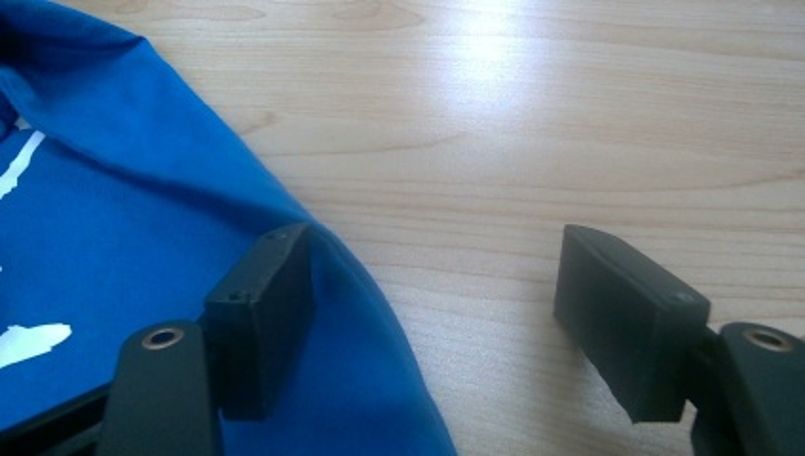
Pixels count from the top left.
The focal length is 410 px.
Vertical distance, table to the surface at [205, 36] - 0.0 centimeters
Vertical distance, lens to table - 10.3 centimeters
